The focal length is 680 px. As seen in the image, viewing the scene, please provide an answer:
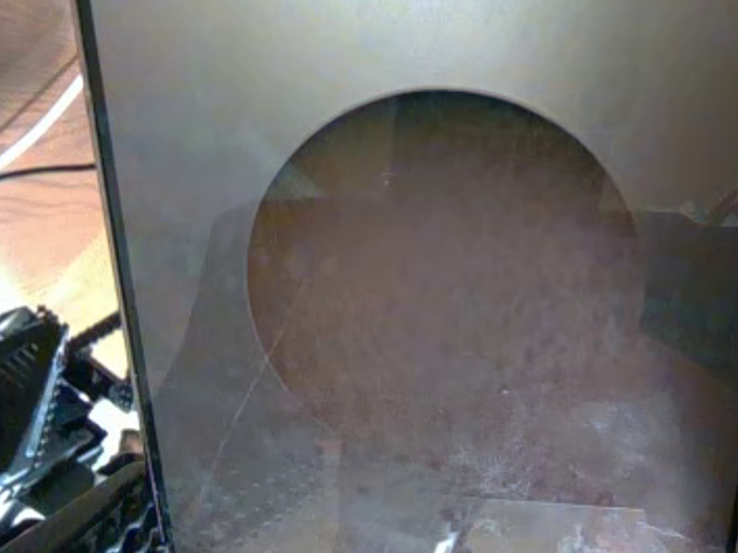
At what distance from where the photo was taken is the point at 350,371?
88mm

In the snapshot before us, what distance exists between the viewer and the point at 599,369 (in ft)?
0.274

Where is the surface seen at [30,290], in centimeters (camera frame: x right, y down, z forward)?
(-38.4, 1.5, 82.4)

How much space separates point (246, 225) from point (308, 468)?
34 millimetres

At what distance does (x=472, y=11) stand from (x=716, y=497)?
2.77 inches

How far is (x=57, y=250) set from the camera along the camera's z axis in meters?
0.801

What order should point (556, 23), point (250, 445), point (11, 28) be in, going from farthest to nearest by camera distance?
point (11, 28), point (250, 445), point (556, 23)

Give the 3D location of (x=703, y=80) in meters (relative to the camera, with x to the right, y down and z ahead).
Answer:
(0.038, -0.022, 0.072)

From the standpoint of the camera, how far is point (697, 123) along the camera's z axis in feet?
0.241

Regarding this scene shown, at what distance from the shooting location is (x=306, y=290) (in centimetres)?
8.5

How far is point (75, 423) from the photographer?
42.9cm

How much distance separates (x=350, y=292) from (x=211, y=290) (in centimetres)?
1.7

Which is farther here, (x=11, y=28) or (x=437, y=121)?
(x=11, y=28)

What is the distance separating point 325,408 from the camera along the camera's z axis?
89 millimetres

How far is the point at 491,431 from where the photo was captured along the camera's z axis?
8.8cm

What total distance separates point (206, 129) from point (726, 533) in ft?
0.281

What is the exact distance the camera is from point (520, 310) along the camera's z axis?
0.270 feet

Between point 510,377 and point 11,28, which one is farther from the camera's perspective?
point 11,28

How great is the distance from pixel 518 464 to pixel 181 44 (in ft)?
0.216

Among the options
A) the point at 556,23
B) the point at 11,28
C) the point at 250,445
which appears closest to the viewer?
the point at 556,23

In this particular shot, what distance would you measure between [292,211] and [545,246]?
31mm

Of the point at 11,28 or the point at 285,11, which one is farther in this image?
the point at 11,28

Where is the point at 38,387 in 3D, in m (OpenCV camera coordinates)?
(-0.166, 0.056, 0.364)
